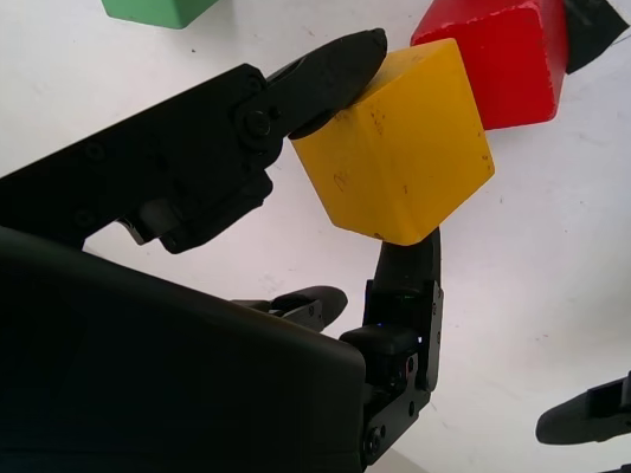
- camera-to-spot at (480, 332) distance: 39 cm
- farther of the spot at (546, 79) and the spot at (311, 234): The spot at (311, 234)
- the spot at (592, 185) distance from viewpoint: 24 cm
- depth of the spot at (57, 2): 32 cm
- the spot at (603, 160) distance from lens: 23 cm
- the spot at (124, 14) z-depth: 23 cm
